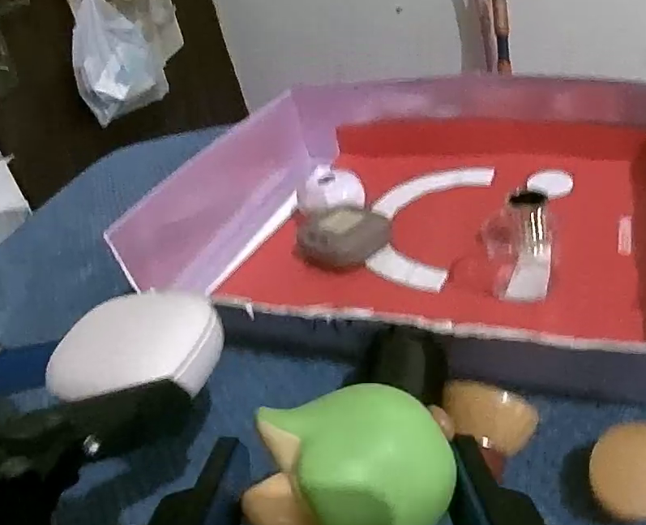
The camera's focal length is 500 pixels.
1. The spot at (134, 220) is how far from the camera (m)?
0.28
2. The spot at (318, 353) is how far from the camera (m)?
0.24
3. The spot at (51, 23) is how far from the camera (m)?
0.84
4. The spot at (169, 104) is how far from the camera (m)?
1.21
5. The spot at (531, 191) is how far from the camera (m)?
0.26
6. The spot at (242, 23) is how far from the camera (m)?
1.34
